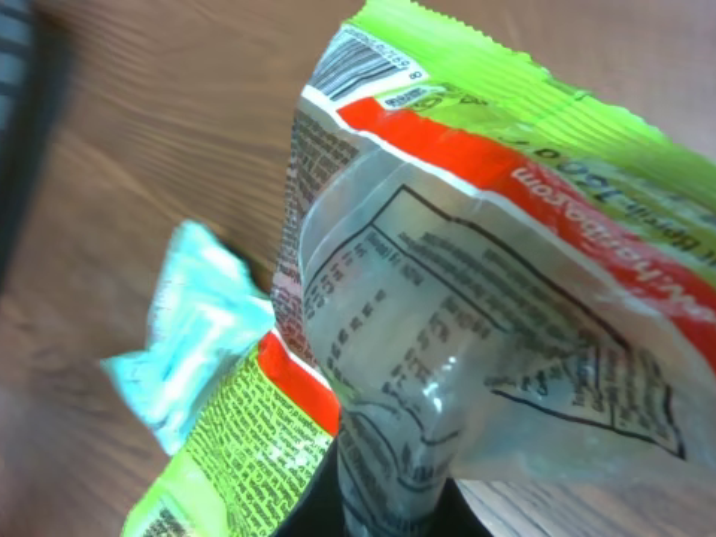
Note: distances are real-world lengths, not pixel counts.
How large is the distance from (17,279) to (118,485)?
0.702ft

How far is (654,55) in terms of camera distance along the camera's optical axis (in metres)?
0.199

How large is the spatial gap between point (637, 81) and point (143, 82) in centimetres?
33.3

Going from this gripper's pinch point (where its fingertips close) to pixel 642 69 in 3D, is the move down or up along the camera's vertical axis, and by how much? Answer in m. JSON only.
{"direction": "up", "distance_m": 0.120}

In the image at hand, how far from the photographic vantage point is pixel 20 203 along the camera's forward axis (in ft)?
1.410

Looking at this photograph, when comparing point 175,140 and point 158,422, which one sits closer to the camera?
point 158,422

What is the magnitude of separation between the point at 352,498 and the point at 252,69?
0.999 ft

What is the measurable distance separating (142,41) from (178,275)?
0.211m

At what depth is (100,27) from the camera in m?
0.401

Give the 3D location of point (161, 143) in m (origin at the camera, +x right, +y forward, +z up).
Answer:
(-0.141, 0.355, 0.090)

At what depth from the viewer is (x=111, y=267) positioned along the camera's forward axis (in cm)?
37.6

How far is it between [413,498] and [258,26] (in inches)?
12.67

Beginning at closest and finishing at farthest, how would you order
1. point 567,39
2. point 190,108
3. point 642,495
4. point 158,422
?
point 642,495 → point 567,39 → point 158,422 → point 190,108

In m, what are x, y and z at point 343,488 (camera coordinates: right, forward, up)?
(-0.002, 0.065, -0.030)

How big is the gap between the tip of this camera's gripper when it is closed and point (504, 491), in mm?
156

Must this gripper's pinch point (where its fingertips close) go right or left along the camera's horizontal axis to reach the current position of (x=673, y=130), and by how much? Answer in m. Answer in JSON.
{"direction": "right", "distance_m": 0.127}

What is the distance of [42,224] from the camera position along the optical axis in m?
0.427

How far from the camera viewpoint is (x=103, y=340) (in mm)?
376

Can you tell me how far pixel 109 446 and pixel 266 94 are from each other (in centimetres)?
27.9

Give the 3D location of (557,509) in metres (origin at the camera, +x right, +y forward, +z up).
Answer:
(0.088, 0.208, -0.106)

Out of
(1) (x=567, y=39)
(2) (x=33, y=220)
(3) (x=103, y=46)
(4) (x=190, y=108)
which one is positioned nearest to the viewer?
(1) (x=567, y=39)

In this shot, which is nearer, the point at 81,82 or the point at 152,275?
the point at 152,275

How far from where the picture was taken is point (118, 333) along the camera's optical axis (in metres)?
0.367

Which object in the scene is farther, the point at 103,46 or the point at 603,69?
the point at 103,46

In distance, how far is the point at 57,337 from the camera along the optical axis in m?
0.407

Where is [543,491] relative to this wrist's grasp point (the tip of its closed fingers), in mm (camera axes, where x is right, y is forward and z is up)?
(79, 117, -65)

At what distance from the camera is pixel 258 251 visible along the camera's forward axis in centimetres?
30.3
